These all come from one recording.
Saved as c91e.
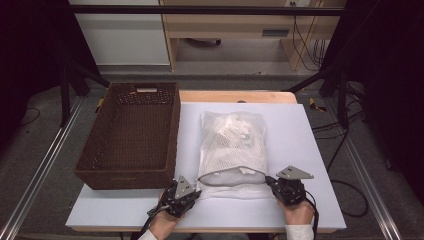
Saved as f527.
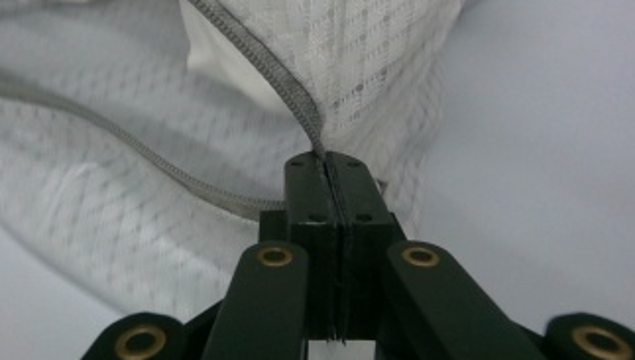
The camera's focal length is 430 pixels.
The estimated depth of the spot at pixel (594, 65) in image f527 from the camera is 19.2 centimeters.
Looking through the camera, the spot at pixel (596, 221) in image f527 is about 16.3 centimeters away.
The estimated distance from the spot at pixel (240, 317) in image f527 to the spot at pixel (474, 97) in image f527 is 15.9 centimeters.
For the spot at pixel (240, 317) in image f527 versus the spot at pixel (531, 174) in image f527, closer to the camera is the spot at pixel (240, 317) in image f527.
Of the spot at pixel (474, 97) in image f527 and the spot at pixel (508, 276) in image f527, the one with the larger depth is the spot at pixel (474, 97) in image f527.
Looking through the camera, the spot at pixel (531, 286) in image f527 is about 15.3 centimeters away.
